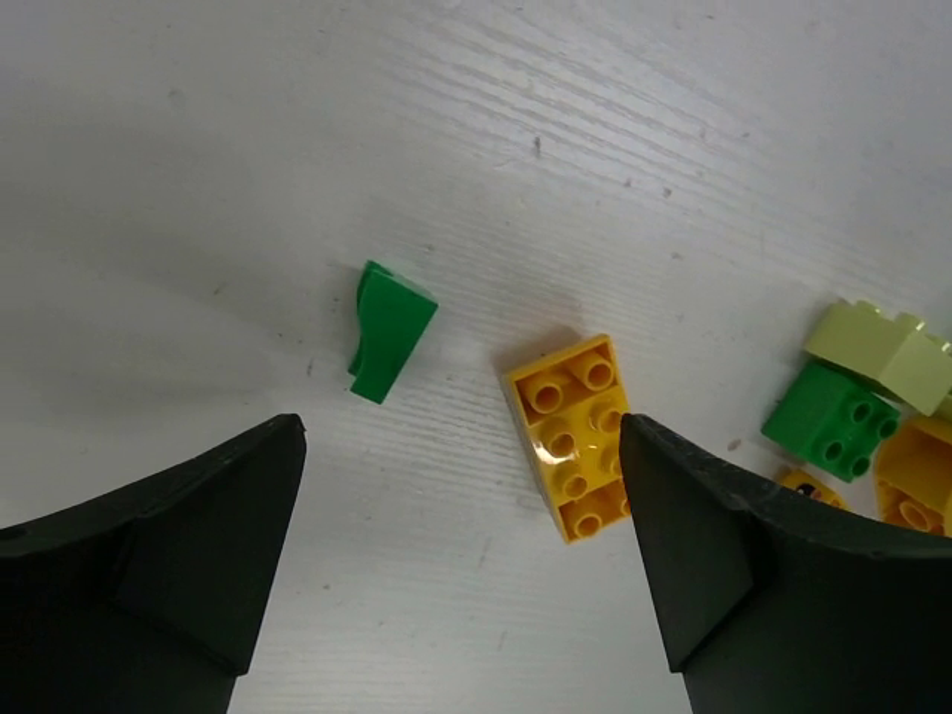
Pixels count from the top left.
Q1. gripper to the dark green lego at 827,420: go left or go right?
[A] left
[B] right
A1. B

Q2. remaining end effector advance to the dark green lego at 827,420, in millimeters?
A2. 27 mm

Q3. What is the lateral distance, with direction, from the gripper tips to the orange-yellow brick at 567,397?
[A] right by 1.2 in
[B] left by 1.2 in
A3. A

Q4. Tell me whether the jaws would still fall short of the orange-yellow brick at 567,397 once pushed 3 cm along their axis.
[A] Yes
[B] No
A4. B

